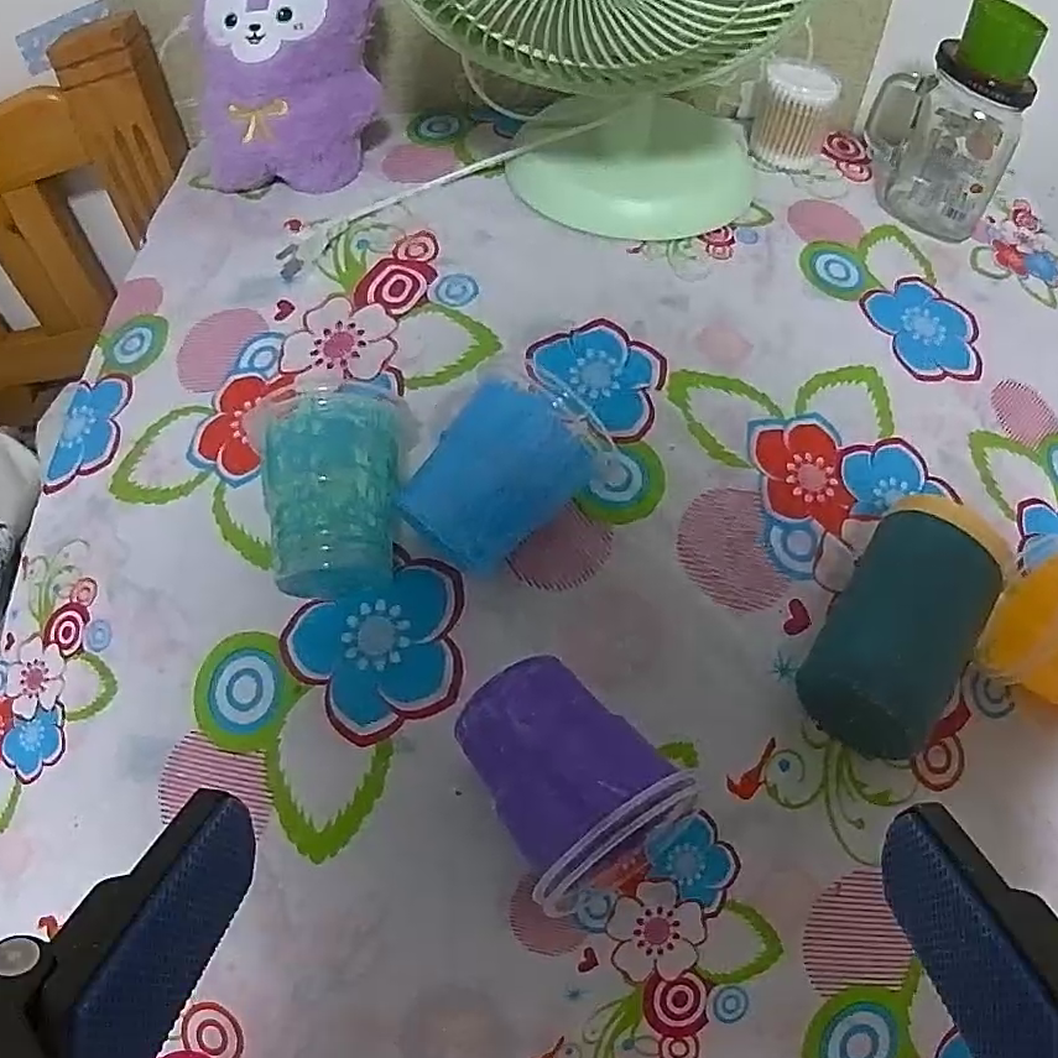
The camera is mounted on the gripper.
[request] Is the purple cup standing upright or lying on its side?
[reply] The purple cup is lying on its side.
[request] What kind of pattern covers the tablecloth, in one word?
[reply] Floral
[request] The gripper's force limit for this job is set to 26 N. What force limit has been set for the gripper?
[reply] The gripper's force limit is 26 N.
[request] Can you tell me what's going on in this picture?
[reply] Several colourful cups lie on a table with a patterned cover, between two gripper fingers, with a green fan, a plush toy and jars at the back.
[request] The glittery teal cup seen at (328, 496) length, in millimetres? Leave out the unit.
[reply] 93
